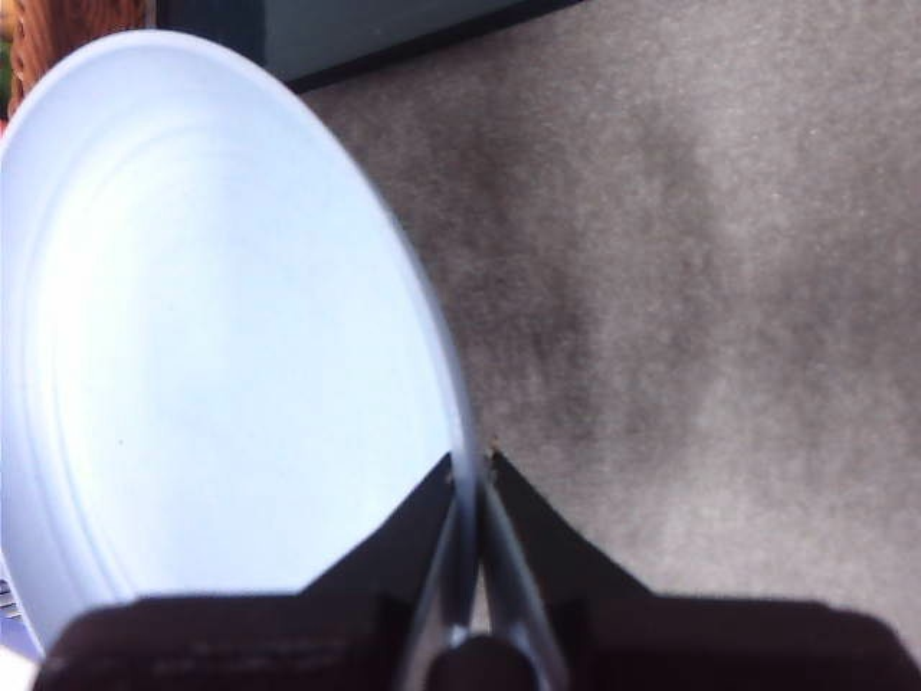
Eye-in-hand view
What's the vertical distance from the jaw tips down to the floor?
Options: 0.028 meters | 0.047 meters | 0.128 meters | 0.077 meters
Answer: 0.077 meters
